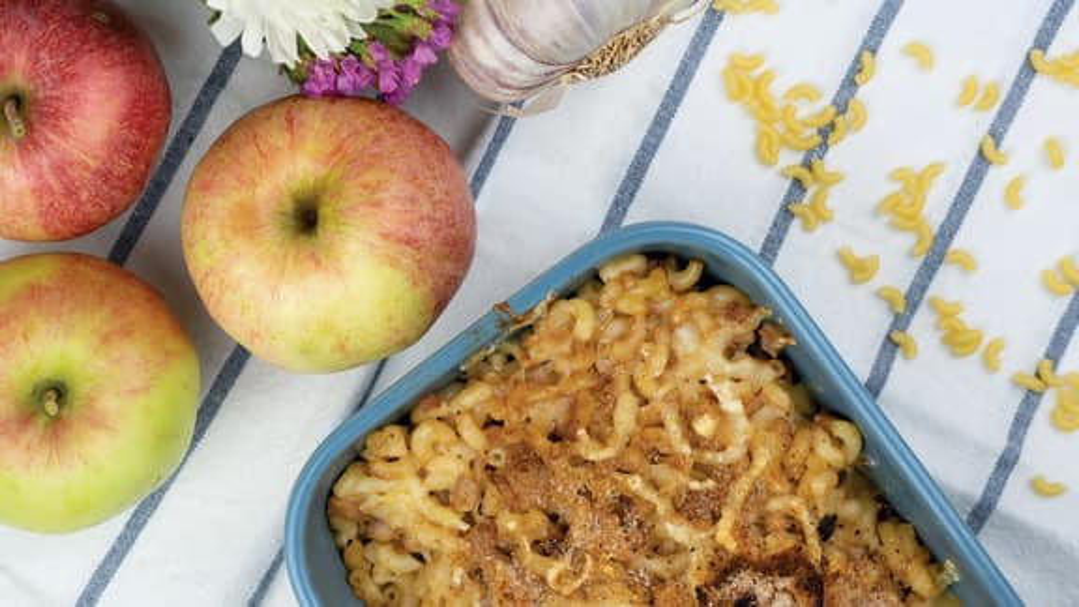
narrower than 4.1 cm, the red apple at (326, 233)?

No

